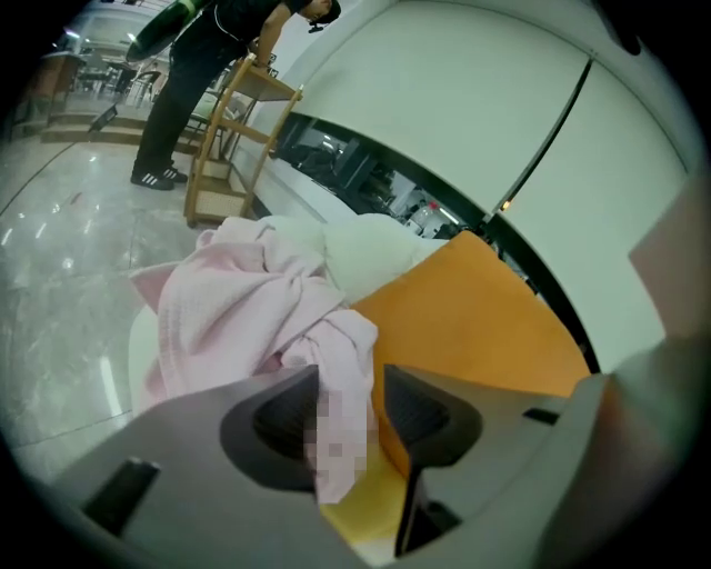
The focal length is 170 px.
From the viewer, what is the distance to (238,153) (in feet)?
3.248

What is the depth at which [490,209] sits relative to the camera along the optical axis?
0.538 m

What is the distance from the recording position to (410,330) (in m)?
0.242

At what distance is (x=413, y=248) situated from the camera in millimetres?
375

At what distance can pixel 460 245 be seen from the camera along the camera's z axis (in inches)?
11.43

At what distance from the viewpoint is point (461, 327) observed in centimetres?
21.9

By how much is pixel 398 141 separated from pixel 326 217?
20.72 inches

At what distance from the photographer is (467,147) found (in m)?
0.525

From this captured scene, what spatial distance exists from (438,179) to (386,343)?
1.006 meters

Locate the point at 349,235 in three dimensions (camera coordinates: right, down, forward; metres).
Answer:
(-0.012, -0.107, 0.351)

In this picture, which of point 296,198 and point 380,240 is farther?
point 296,198

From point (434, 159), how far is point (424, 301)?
28.41 inches

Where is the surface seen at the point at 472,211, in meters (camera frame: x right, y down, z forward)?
(0.658, -0.410, 0.784)

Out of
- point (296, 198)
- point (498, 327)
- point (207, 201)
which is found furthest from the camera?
point (296, 198)

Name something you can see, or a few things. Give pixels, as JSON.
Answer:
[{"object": "cloth", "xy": [339, 388]}]

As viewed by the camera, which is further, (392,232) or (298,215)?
(298,215)

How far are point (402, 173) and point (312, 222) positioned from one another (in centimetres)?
90.4

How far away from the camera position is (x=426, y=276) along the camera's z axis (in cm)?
27.5
